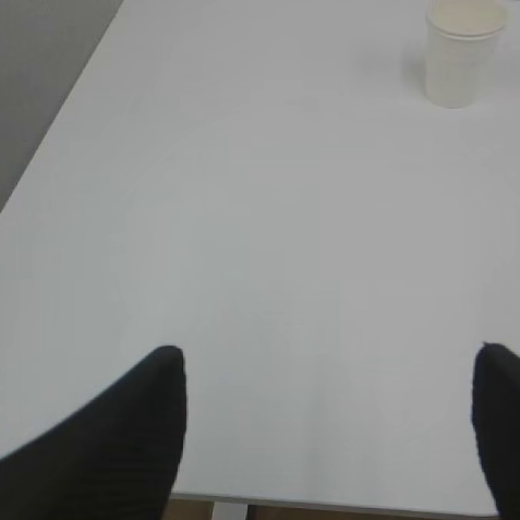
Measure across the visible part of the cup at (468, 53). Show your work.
Actual span ≈ 6.3 cm
Opposite edges: (425, 52), (494, 55)
Span in the image = √((494 − 425)² + (55 − 52)²) = 69 px
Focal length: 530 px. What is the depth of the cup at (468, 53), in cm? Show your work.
Depth = focal length × actual span ÷ span in the image = 530 × 6.3 ÷ 69 = 48.4 cm
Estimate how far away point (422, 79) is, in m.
0.575
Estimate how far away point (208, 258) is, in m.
0.428
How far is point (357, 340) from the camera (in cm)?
38.2
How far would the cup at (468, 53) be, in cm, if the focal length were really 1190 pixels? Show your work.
Depth = focal length × actual span ÷ span in the image = 1190 × 6.3 ÷ 69 = 108.7 cm
